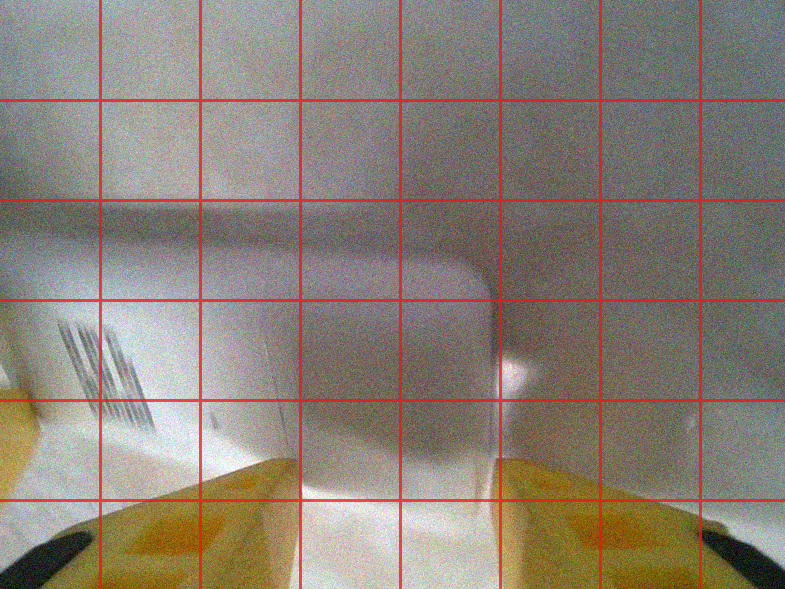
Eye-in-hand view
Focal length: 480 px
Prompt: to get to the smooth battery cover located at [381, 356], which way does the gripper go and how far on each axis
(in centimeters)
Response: The three-part move needed to put the fingertips on the smooth battery cover located at [381, 356] is 0.3 centimeters to the left, 2.9 centimeters up and 0.0 centimeters back.

